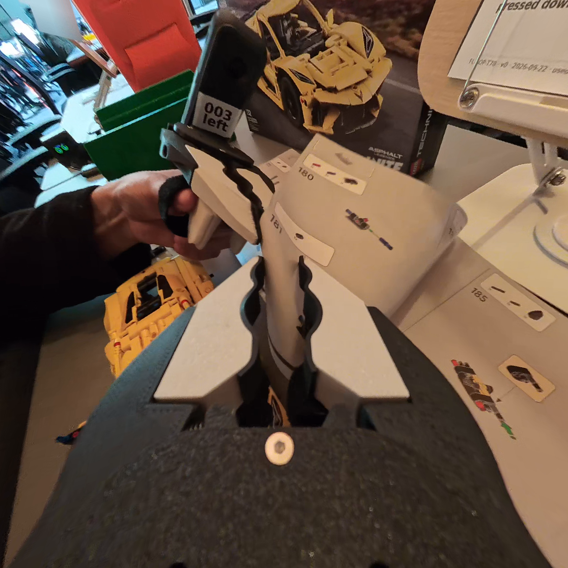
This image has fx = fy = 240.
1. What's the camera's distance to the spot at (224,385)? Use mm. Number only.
66
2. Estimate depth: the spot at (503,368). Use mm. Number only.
184
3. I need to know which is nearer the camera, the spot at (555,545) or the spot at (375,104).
spot at (555,545)
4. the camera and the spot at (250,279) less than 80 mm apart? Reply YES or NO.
NO
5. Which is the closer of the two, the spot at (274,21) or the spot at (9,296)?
spot at (9,296)
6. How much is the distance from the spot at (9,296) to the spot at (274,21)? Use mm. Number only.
475
